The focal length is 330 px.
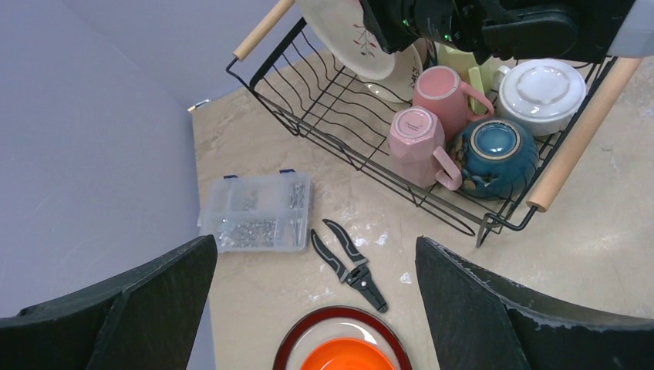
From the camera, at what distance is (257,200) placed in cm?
59.5

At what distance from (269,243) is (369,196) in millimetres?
185

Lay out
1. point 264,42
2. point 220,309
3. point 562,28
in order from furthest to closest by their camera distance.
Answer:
point 264,42, point 220,309, point 562,28

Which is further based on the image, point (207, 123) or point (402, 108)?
point (207, 123)

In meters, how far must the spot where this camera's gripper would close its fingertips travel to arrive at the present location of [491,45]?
0.199

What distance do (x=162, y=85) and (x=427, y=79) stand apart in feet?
1.920

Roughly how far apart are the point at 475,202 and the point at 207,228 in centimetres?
45.2

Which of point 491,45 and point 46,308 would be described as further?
point 491,45

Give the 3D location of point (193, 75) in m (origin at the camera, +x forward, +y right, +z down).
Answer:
(0.738, -0.308, -0.248)

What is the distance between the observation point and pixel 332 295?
0.518 meters

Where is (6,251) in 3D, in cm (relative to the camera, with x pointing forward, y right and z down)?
(35.2, -34.6, 7.0)

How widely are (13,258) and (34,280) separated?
3.2 cm

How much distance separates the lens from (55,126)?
458mm

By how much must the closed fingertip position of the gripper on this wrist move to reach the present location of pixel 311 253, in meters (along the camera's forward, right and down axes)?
(0.407, -0.026, 0.087)

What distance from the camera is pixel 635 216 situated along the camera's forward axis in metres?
0.433

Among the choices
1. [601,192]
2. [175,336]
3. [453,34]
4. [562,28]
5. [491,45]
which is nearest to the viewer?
[175,336]

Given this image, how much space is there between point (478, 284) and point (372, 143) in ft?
1.711

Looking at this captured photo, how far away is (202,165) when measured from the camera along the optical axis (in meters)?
0.714

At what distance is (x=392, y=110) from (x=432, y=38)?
329 millimetres

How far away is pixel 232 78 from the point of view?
2.516 feet

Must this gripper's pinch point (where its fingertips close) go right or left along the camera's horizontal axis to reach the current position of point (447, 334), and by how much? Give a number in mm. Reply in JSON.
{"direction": "right", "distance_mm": 45}

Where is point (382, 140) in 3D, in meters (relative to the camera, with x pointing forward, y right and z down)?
(0.596, 0.091, -0.082)

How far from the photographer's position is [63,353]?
0.205ft

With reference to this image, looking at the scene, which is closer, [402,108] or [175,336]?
[175,336]

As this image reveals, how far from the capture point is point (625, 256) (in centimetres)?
42.0

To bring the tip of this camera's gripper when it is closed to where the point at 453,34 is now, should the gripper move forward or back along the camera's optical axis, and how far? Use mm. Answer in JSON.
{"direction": "forward", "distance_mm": 113}

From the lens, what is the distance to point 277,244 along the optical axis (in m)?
0.547
